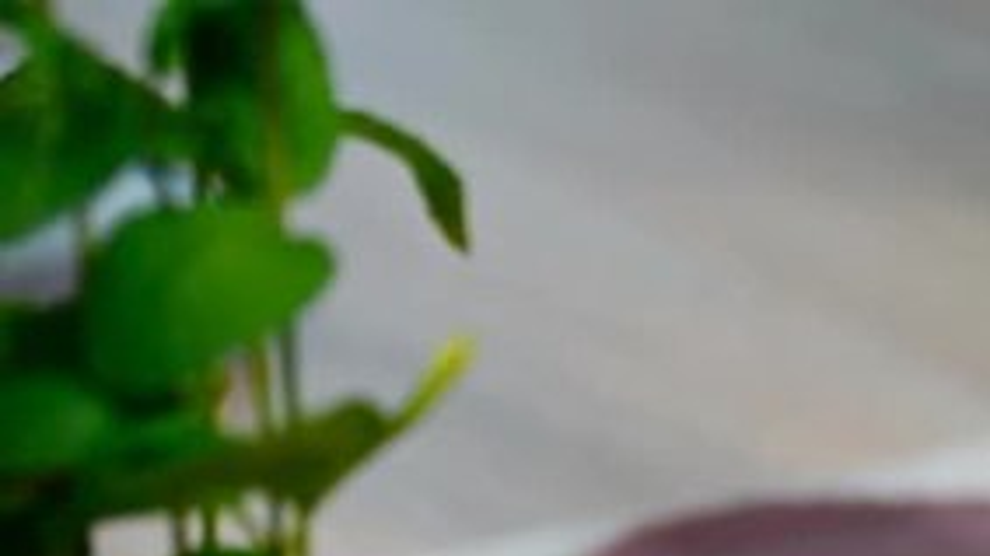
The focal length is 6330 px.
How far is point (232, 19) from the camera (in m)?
1.023
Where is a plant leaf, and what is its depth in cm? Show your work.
Pixel: (194, 291)
Endpoints: (85, 333), (316, 243)
Span in the image = √((316 - 85)² + (333 - 243)²) = 248 px
Physical span ≈ 3.9 cm
Distance from the camera = focal length · physical span / span in the image = 6330 · 3.9 / 248 = 99.5 cm
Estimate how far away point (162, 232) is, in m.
0.998
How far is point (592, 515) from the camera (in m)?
1.550
